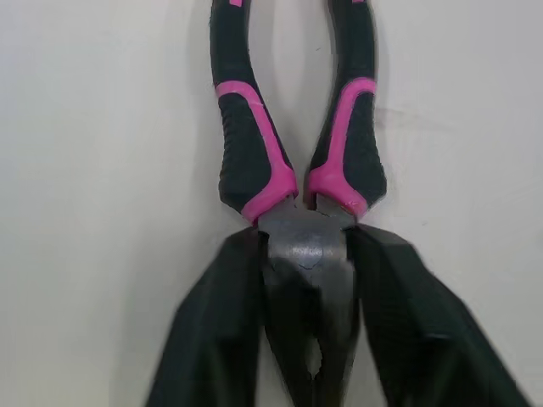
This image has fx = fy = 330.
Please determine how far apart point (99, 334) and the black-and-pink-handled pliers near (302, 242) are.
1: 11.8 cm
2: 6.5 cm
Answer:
2
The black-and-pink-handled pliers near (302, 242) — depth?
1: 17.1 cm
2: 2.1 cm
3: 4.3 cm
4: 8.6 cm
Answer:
4
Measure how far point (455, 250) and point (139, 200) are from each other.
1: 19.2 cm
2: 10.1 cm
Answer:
2
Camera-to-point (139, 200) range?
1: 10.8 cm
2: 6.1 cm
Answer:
1
